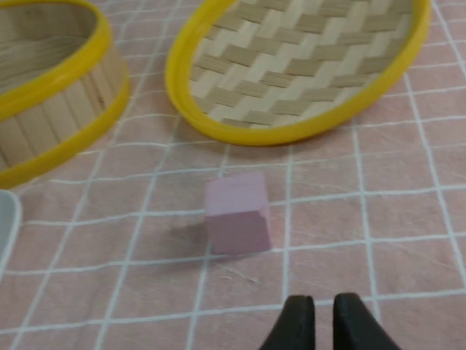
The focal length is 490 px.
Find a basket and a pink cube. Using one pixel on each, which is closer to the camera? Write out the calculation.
Basket: pixel (284, 64), depth: about 42.7 cm
Pink cube: pixel (236, 207), depth: about 27.3 cm
Compare the depths: 27.3 < 42.7
Closer: pink cube
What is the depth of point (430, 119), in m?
0.370
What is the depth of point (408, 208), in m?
0.304
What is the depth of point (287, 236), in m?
0.299
